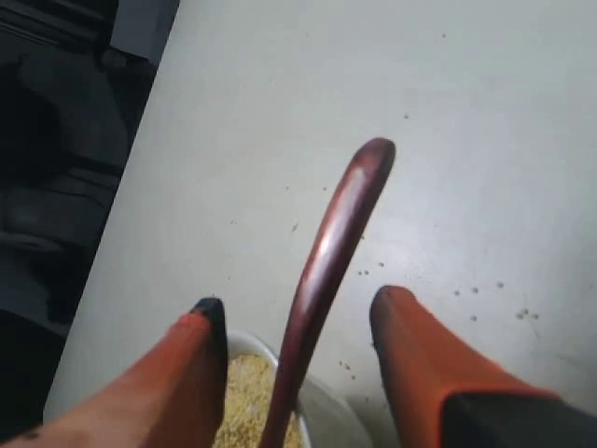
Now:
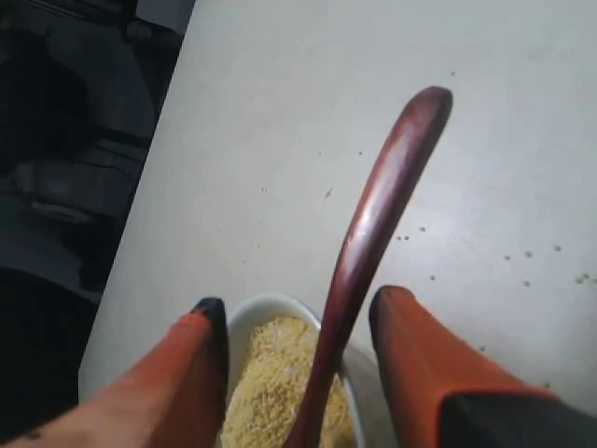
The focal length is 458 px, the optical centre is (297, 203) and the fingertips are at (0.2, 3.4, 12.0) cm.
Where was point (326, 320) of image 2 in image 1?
[284, 355]
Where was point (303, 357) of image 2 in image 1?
[264, 395]
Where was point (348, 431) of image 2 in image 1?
out of view
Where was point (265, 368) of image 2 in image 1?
[228, 406]
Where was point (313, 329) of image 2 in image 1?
[273, 367]
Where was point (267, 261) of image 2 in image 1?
[235, 296]
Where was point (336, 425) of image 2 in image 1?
out of view
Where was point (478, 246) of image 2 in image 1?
[431, 282]
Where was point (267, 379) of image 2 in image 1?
[230, 418]
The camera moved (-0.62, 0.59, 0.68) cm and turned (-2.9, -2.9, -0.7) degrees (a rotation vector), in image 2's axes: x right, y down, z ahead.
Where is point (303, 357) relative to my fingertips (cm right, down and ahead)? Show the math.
Same point in image 1: (264, 395)
Lens distortion: small
Corrected for the turn = (264, 395) rotated by (2.9, 2.9, 0.7) degrees = (286, 368)
Parallax in x = 286 - 303 = -17 px
Pixels from centre = 286 - 297 = -11 px
Depth = (focal length · move right - pixels from centre · move ahead) / parallax = (458 · (-0.62) - (-11) · 0.68) / (-17) = (-283.96 - (-7.48)) / (-17) = -276.48 / (-17) = 16.3 cm
Right of the camera = (x - centre x) · depth / focal length = (303 - 297) · 16.3 / 458 = 0.2 cm
Down from the camera = (y - centre y) · depth / focal length = (357 - 203) · 16.3 / 458 = 5.5 cm
From the fingertips = (right, down, depth) - fingertips = (0.2, 5.5, 16.3) - (0.2, 3.4, 12.0) = (0.0, 2.1, 4.3) cm
Between the fingers? no
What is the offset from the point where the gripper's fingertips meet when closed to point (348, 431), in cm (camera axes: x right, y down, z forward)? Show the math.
Same point in image 1: out of view, so can't triangulate
Estimated depth ≈ 13.6 cm
Right of the camera = (x - centre x) · depth / focal length = (348 - 297) · 13.6 / 458 = 1.5 cm
Down from the camera = (y - centre y) · depth / focal length = (431 - 203) · 13.6 / 458 = 6.8 cm
From the fingertips = (right, down, depth) - fingertips = (1.5, 6.8, 13.6) - (0.2, 3.4, 12.0) = (1.3, 3.4, 1.6) cm
Between the fingers? no
